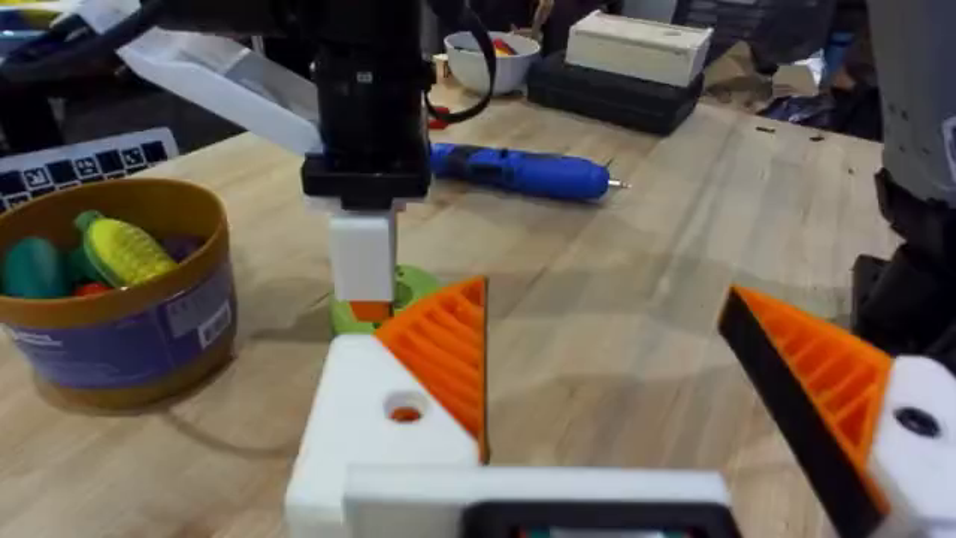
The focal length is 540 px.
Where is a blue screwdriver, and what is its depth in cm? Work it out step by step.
Position in the image: (535, 174)
Edges: (526, 193), (531, 153)
Apparent size = sqrt((531 - 526)**2 + (193 - 153)**2) = 40 px
Physical size ~ 4.3 cm
Distance from the camera = focal length * physical size / apparent size = 540 * 4.3 / 40 = 58.0 cm
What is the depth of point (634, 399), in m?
0.376
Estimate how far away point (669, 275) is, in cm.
49.8
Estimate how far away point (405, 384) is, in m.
0.140
